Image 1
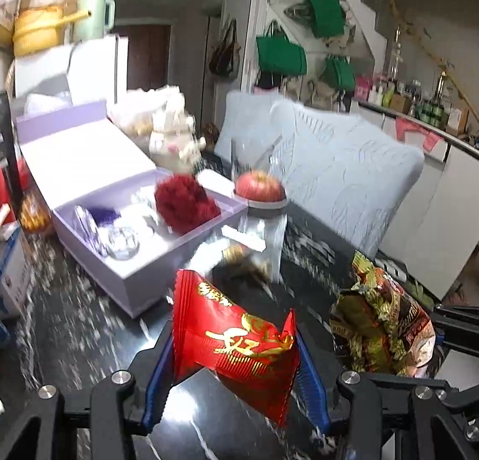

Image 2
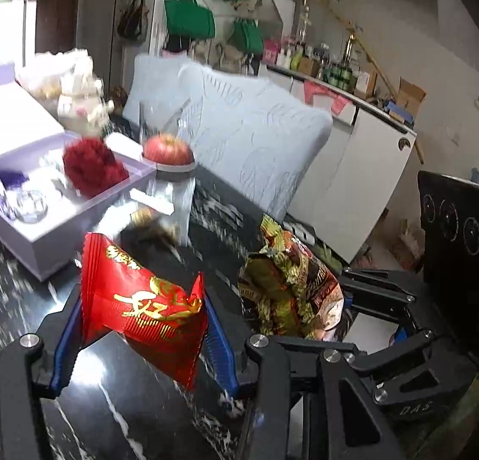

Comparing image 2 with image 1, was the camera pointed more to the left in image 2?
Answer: no
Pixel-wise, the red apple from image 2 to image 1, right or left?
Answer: right
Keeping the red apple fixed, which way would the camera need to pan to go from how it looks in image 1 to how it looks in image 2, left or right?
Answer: right
